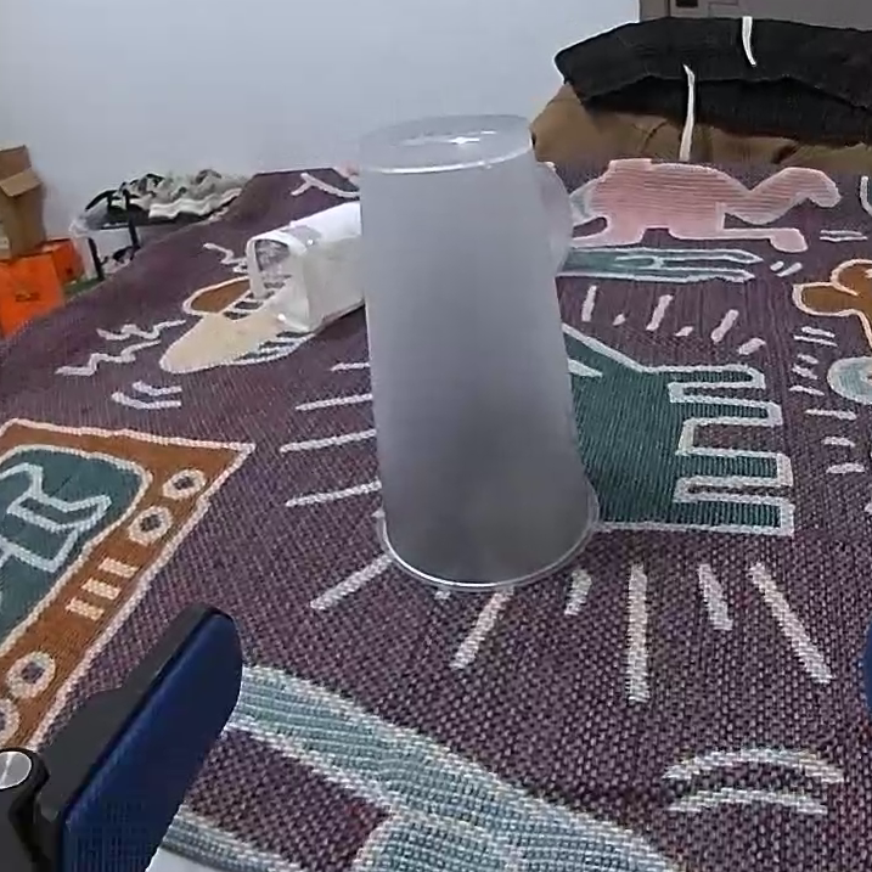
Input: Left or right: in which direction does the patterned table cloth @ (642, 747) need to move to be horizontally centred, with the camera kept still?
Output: left
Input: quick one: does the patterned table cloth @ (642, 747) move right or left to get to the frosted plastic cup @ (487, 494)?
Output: left
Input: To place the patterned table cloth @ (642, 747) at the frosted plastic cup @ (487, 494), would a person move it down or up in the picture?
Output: up
